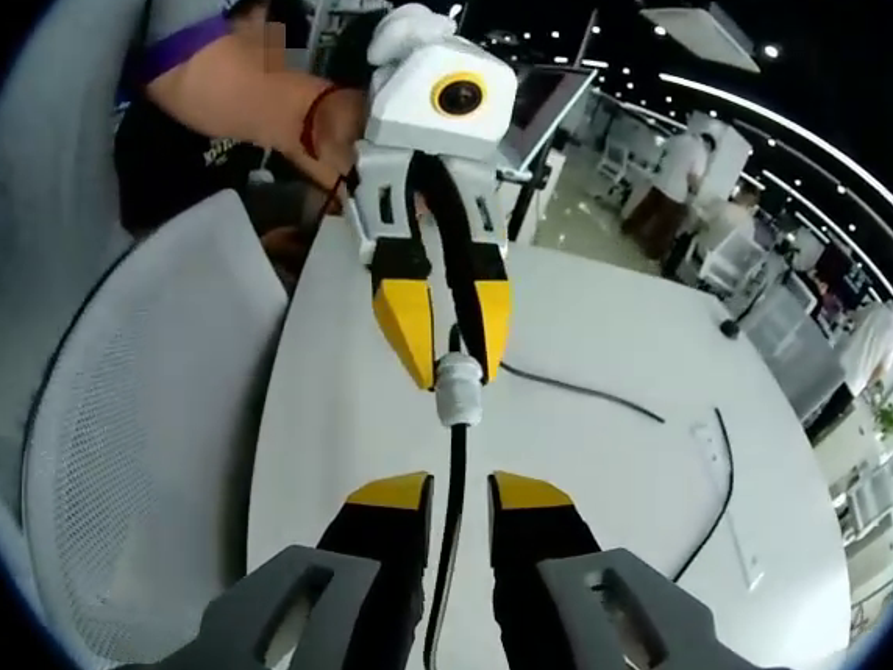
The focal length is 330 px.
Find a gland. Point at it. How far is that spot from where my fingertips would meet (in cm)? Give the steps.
Where the fingertips would meet: at (458, 467), depth ≈ 12.5 cm
Gland: at (461, 386), depth ≈ 12.8 cm
Forward = object depth − fingertip depth = 12.8 − 12.5 = 0.3 cm
Right of the fingertips ≈ 0.1 cm
Down from the fingertips ≈ -3.4 cm
Straight-line distance = √(forward² + right² + down²) = √(0.3² + 0.1² + (-3.4)²) = 3.4 cm
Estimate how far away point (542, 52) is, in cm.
365.7
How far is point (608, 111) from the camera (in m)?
4.07
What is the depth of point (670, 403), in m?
0.43
